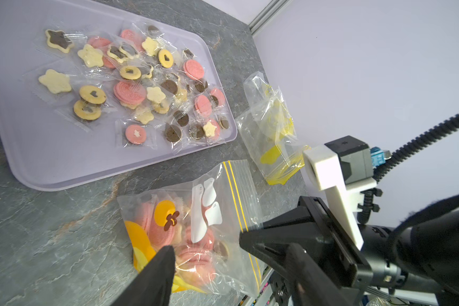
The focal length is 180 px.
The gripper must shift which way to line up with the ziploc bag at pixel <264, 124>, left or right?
Right
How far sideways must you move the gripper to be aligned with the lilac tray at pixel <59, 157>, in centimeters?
21 centimeters to the left
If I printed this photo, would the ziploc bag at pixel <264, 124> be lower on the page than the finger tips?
No
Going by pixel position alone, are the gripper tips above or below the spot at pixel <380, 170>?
Below
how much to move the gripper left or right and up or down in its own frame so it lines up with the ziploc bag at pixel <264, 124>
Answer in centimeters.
9 centimeters to the right; 5 centimeters down
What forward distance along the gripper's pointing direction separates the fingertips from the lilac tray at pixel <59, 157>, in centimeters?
Approx. 13 centimeters
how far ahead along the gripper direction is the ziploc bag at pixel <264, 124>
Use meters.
Approx. 0.35 meters
